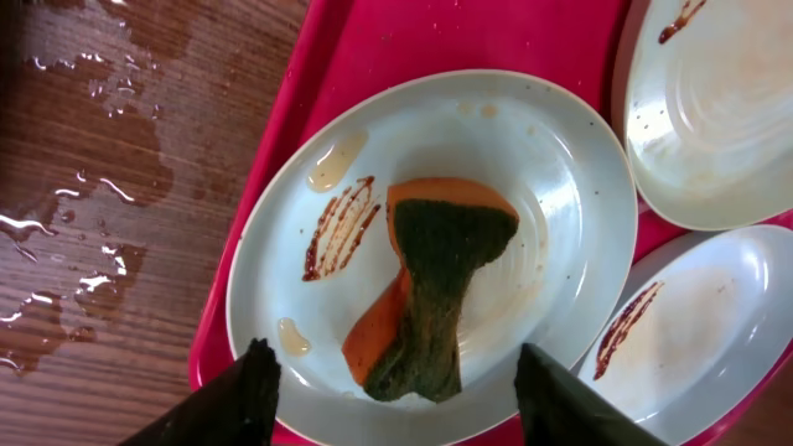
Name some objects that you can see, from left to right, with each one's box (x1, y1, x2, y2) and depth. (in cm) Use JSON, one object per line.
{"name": "red tray", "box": [188, 0, 685, 445], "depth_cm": 14.0}
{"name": "white plate", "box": [227, 71, 637, 445], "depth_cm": 17.7}
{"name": "white plate", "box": [579, 225, 793, 445], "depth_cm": 27.8}
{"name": "white plate", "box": [615, 0, 793, 230], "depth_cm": 19.5}

